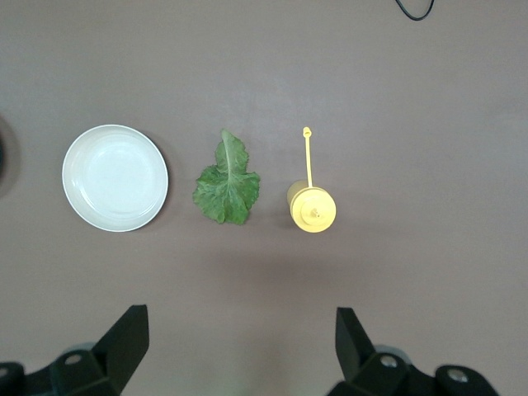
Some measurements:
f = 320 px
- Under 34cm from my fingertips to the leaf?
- no
